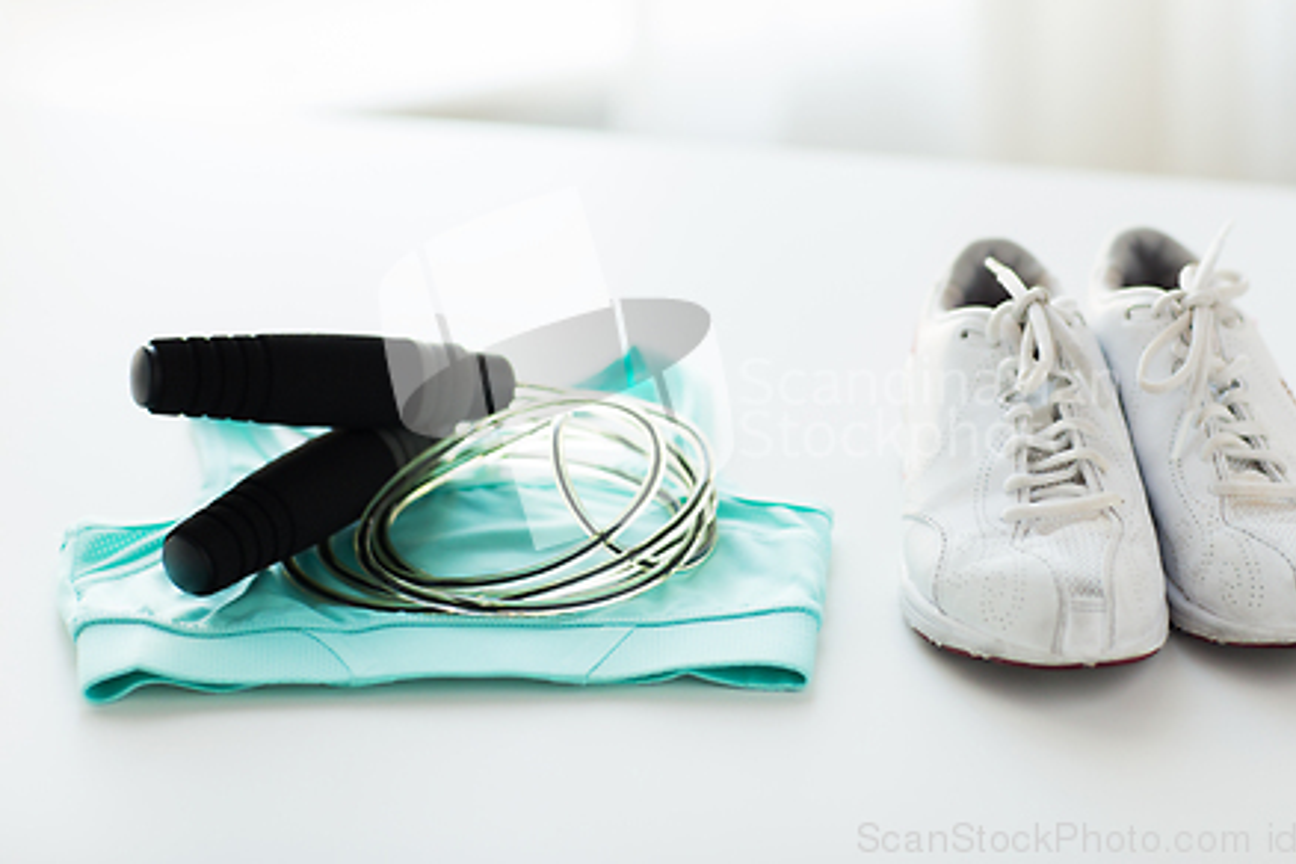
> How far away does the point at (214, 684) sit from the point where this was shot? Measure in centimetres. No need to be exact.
80
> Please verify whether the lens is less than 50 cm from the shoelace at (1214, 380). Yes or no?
no
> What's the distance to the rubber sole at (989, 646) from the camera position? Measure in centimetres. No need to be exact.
81
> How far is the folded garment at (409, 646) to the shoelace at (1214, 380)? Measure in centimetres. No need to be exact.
36
